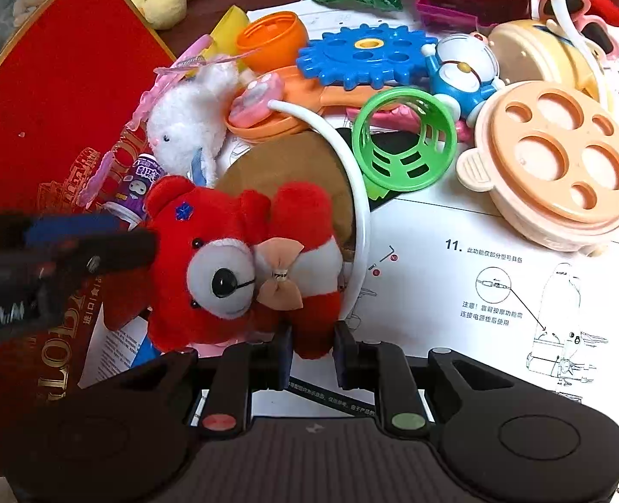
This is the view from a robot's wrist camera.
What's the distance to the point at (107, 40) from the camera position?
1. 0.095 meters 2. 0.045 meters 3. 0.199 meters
3. 0.199 meters
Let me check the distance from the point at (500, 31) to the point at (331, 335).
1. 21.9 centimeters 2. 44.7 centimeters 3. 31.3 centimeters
1. 21.9 centimeters
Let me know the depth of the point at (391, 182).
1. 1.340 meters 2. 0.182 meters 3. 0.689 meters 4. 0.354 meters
2. 0.182 meters
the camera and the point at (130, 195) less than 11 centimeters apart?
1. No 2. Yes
1. No
